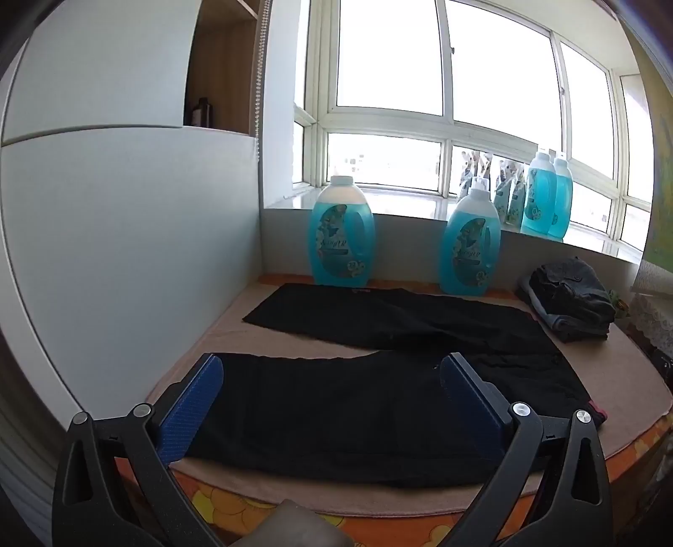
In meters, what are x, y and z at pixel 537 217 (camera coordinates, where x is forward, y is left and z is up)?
(0.645, -0.684, 0.208)

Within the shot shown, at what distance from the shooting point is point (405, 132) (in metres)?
1.137

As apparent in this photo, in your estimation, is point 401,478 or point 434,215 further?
point 434,215

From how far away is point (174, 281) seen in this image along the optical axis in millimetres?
358

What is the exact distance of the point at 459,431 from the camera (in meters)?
0.245

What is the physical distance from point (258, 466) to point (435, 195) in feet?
4.597

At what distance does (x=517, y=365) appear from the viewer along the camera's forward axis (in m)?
0.346

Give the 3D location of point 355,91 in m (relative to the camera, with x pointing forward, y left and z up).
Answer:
(1.096, -0.119, 0.985)

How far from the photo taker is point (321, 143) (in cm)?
120.9

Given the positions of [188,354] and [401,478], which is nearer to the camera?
[401,478]

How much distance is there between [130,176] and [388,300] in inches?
20.53

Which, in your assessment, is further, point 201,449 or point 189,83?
point 189,83

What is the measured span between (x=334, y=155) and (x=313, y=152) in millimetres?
126

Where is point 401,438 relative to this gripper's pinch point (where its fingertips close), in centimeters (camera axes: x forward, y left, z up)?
(11.8, -8.0, -14.7)

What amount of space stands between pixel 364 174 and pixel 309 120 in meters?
0.421

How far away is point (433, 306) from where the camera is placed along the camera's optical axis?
1.718ft

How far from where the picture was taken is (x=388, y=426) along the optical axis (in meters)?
0.267

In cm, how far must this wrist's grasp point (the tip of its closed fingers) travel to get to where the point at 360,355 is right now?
28.9

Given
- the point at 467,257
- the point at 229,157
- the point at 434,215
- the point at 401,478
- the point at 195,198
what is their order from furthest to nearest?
the point at 434,215 > the point at 467,257 > the point at 229,157 > the point at 195,198 > the point at 401,478

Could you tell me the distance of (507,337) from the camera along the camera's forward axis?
398mm

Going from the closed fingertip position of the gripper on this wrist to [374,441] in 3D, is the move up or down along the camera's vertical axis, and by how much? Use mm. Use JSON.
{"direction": "down", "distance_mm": 147}

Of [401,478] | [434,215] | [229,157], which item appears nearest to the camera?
[401,478]

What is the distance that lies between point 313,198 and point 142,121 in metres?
0.649

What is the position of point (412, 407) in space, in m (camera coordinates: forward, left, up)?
(0.290, -0.101, -0.162)

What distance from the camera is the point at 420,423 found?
0.265 m

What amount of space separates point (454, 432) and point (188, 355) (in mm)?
417

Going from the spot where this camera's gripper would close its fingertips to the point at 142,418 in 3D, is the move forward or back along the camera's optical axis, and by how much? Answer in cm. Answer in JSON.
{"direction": "back", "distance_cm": 7.2}
